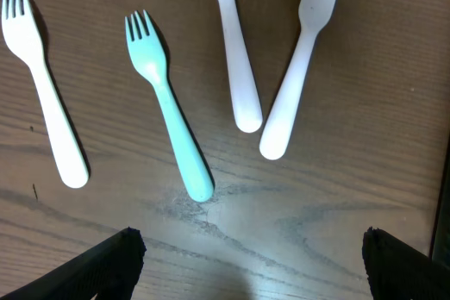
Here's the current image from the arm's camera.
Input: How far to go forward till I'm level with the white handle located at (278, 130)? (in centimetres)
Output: The white handle located at (278, 130) is 13.8 cm ahead.
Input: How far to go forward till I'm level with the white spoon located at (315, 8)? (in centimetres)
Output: The white spoon located at (315, 8) is 16.6 cm ahead.
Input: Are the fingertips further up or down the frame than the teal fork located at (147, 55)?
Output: In the frame, the fingertips appear further down.
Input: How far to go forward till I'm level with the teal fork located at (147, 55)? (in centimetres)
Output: The teal fork located at (147, 55) is 15.0 cm ahead.
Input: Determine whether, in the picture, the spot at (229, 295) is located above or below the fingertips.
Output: In the picture, the spot at (229, 295) is below the fingertips.
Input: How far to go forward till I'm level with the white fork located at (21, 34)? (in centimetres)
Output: The white fork located at (21, 34) is 15.6 cm ahead.
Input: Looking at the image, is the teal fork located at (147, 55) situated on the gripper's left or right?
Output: Confirmed: left.
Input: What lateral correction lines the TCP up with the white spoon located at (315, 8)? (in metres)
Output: My estimate is 0.050 m right.
